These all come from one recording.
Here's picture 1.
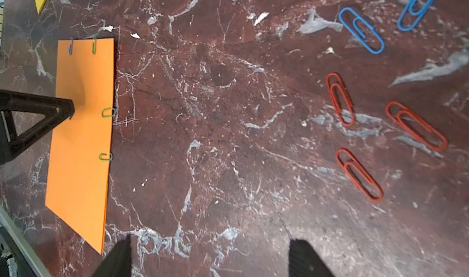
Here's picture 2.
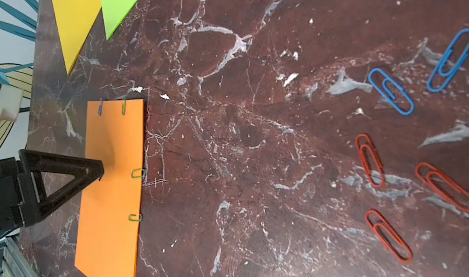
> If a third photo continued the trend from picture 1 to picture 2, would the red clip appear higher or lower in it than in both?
lower
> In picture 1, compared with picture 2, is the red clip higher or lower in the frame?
higher
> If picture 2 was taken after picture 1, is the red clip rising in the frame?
no
